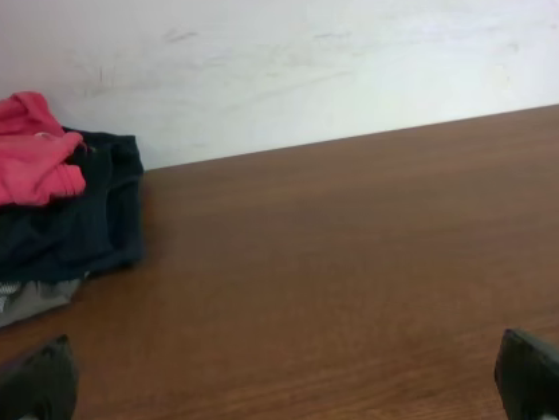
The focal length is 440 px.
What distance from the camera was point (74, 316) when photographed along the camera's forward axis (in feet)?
1.24

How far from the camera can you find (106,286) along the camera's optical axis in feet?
1.33

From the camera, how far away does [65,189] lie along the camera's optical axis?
40.0 cm

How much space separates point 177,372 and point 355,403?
12.6 cm

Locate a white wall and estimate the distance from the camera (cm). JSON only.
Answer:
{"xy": [327, 39], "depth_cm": 56.3}

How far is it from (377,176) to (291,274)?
0.20m

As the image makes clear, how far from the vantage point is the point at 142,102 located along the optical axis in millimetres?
579

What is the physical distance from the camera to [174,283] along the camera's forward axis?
15.64 inches

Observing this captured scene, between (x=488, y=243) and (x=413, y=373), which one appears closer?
(x=413, y=373)

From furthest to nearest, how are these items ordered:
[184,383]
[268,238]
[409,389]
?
[268,238] > [184,383] > [409,389]

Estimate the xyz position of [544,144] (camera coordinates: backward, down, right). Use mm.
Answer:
(-538, -83, 337)

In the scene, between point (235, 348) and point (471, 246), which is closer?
point (235, 348)

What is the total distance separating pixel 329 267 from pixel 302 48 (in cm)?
31.7

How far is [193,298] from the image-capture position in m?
0.38

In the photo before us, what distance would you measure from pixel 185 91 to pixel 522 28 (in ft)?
1.54

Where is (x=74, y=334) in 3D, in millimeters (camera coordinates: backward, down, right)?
(-358, 101, -166)

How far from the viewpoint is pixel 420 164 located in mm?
535

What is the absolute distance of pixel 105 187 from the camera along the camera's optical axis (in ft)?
1.38
